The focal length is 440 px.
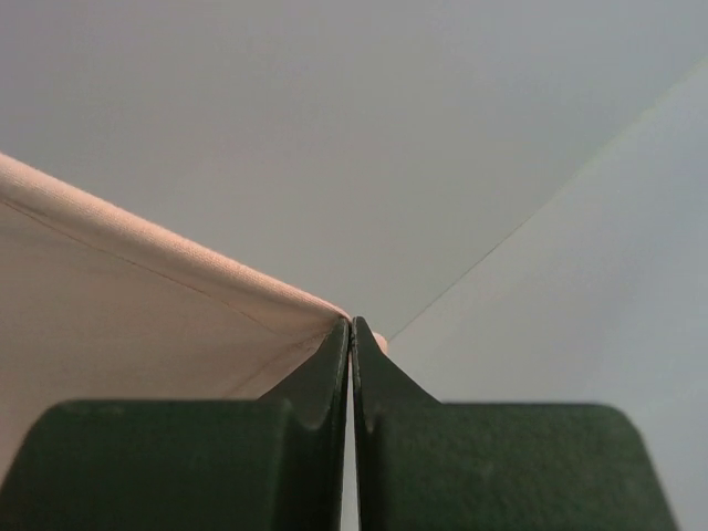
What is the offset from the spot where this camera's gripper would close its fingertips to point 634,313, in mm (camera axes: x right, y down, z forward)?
(242, 18, 221)

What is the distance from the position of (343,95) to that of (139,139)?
218 mm

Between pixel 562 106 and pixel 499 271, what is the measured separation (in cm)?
19.6

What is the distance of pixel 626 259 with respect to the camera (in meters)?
0.396

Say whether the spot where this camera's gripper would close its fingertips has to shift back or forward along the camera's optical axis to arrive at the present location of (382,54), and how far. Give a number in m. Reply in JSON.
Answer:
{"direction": "forward", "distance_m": 0.242}

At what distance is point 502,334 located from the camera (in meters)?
0.488

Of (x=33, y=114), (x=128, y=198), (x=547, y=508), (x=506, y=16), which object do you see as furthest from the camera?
(x=128, y=198)

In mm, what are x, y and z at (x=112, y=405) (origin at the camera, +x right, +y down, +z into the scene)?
(-19, 10, 33)

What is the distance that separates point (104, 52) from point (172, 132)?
0.087 metres

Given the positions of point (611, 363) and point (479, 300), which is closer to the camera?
point (611, 363)

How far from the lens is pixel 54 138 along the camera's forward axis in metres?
0.447

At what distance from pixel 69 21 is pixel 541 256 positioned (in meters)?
0.509

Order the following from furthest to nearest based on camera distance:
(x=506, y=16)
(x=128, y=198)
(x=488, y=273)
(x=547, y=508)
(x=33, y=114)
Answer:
(x=488, y=273)
(x=128, y=198)
(x=33, y=114)
(x=506, y=16)
(x=547, y=508)

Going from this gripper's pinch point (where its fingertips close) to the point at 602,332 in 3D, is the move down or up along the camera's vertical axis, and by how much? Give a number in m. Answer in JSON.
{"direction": "down", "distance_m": 0.037}

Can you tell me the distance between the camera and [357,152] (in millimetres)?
460

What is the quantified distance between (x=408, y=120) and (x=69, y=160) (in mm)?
366

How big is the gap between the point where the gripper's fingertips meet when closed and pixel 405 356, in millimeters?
504

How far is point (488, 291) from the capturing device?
1.753 ft

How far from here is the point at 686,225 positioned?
0.363 m

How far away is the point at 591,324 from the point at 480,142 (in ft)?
0.689

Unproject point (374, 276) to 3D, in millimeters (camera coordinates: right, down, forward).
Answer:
(27, 8, 591)

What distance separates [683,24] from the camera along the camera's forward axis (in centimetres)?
37.6

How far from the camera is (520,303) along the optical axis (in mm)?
482

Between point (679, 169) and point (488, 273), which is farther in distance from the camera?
point (488, 273)

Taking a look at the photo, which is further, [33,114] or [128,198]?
[128,198]

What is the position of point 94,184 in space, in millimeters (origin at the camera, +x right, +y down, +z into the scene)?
(-293, -97, 486)

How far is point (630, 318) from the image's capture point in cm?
37.2
